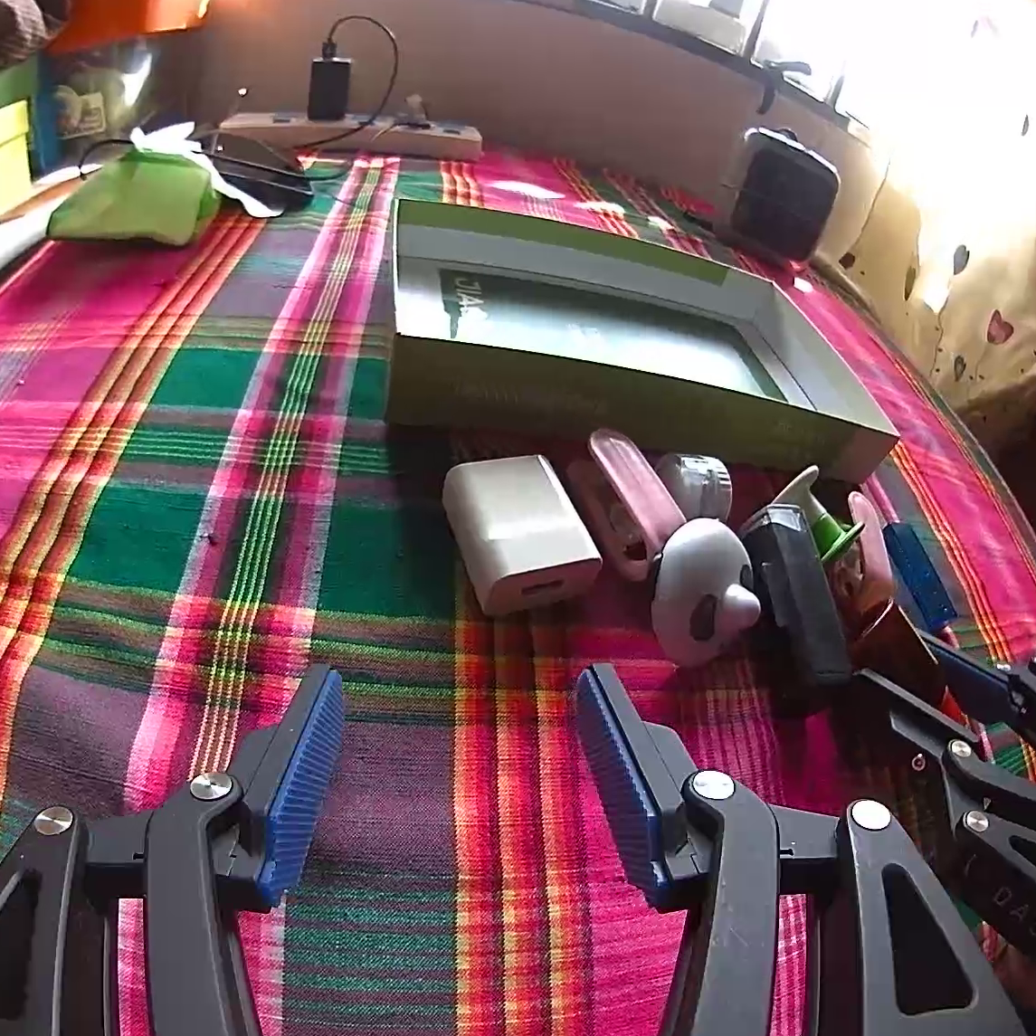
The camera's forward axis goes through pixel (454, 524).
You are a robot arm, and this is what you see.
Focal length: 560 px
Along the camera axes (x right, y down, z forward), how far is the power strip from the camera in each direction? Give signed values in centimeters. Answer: (-1.5, -37.3, 43.6)
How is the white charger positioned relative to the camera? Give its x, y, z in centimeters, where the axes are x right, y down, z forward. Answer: (1.8, 0.3, 14.3)
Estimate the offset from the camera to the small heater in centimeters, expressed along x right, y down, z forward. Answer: (31.2, -32.8, 39.1)
